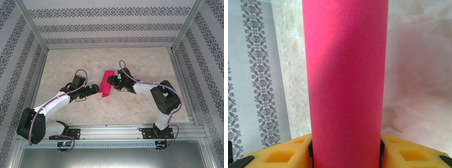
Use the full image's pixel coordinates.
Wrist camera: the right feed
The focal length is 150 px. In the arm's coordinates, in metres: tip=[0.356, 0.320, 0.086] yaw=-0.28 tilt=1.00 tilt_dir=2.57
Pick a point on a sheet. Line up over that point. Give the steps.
Sheet: at (346, 69)
Going straight down, the gripper lands at: (413, 114)
Offset right in the picture ≈ 0.017 m (measured parallel to the ground, though from here the point appears left of the landing spot)
Offset up in the picture ≈ 0.047 m
Picture right, in the arm's axes = (cos(yaw), sin(yaw)) = (cos(-0.28), sin(-0.28)) = (0.961, -0.276)
Picture up, in the arm's axes = (-sin(yaw), cos(yaw)) = (0.276, 0.961)
Move = offset right × picture right + offset up × picture up = 0.017 × (0.961, -0.276) + 0.047 × (0.276, 0.961) = (0.029, 0.040) m
Target = tip + move = (0.356, 0.320) + (0.029, 0.040) = (0.385, 0.360) m
Distance to move = √(0.029² + 0.040²) = 0.049 m
Lined up before moving (within 0.02 m)? 0.049 ≥ 0.02, so no
